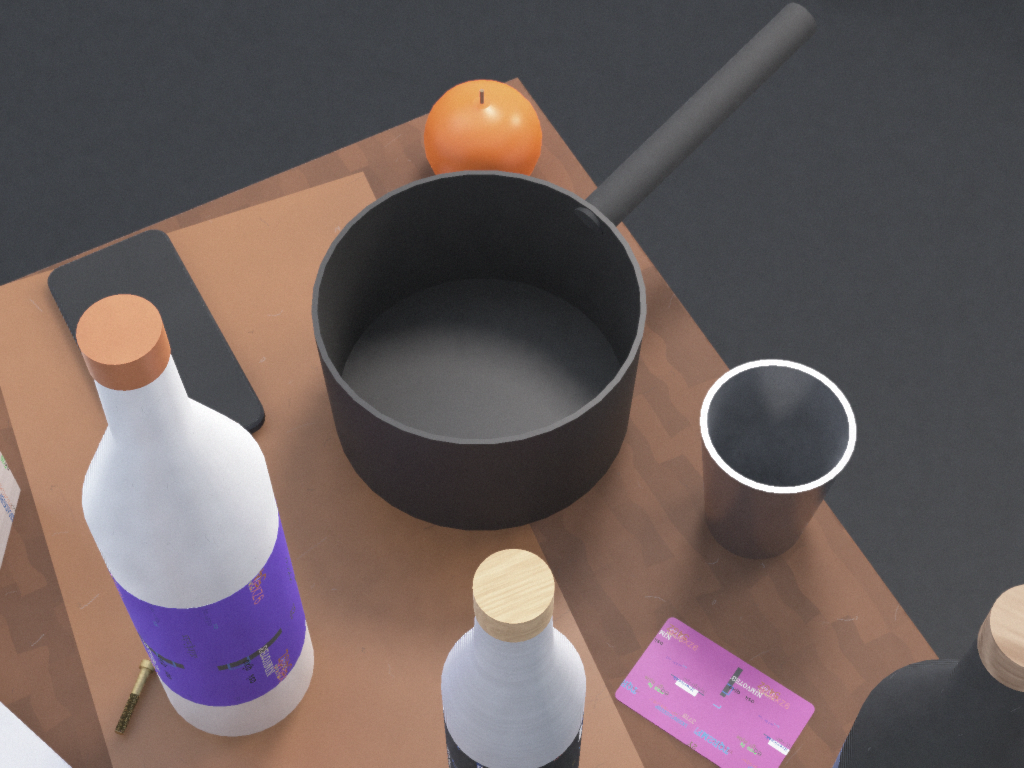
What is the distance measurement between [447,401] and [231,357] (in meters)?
0.12

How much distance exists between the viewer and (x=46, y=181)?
85.61 inches

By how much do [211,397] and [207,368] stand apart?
1.9cm

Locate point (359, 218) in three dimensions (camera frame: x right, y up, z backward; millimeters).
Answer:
(-80, 87, -871)

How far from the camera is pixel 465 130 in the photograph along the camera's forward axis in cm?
95.0

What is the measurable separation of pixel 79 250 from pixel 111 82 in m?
0.29

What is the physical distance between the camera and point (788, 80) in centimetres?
226.8

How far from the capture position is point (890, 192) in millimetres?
2164

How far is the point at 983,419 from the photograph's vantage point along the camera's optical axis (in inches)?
77.92

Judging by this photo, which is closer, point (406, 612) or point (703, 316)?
point (406, 612)

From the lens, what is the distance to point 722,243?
6.954 ft

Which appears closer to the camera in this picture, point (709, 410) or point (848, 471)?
point (709, 410)

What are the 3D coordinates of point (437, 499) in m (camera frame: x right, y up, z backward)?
(-0.038, -0.059, -0.854)

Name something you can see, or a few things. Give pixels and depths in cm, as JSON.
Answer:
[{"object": "bolt", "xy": [134, 695], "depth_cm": 82.4}, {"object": "bottle", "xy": [190, 533], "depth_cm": 65.3}]

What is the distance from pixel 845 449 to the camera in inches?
31.57

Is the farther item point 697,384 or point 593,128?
point 593,128

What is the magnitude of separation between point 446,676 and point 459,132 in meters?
0.38

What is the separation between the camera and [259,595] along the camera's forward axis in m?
0.71
